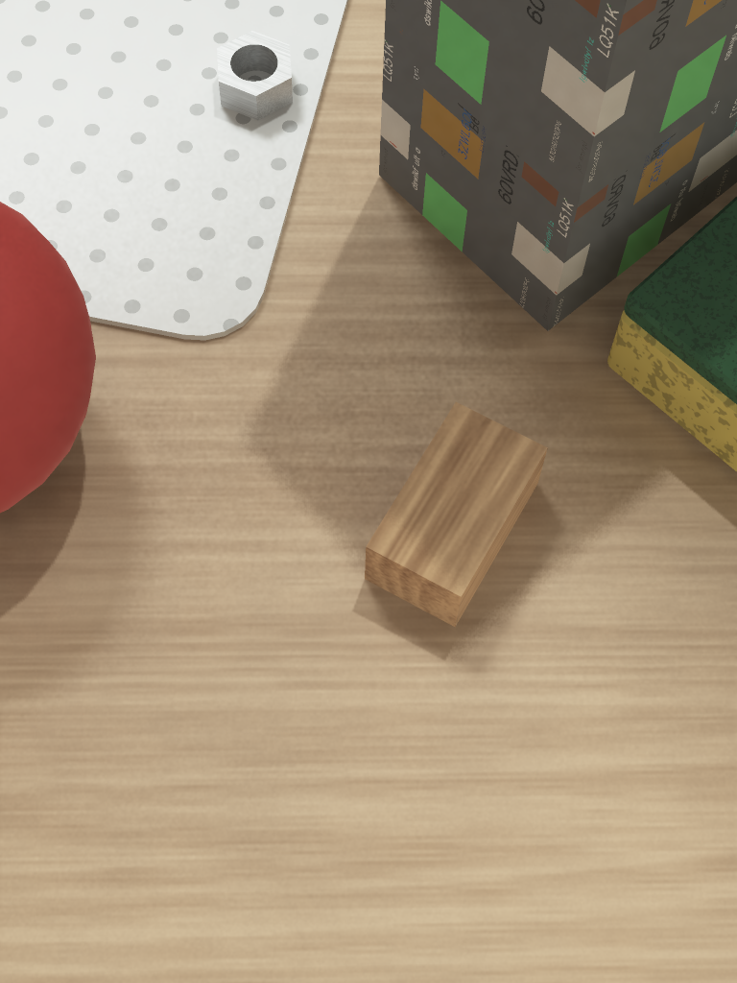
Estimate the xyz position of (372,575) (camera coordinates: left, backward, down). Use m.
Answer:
(-0.001, -0.346, 0.019)

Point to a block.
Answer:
(454,514)

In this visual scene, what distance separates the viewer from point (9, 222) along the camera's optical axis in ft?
1.048

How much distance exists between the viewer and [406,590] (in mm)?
343

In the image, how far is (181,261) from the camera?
38.5 cm

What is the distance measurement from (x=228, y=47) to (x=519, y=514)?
0.150 metres

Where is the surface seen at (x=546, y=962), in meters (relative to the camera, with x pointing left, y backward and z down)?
(-0.037, -0.315, 0.098)

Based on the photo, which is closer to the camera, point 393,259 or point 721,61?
point 721,61

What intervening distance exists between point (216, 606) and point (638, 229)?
0.454ft

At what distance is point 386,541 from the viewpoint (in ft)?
1.097

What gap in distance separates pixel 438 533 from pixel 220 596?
2.10 inches

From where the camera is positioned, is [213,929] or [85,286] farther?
[85,286]

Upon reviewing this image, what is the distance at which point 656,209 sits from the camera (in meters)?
0.371

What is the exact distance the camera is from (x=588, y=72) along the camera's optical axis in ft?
0.981

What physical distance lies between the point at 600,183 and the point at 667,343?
41mm

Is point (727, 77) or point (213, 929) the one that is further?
point (727, 77)

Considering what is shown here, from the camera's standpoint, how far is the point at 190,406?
1.213 ft

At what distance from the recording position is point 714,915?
1.048ft
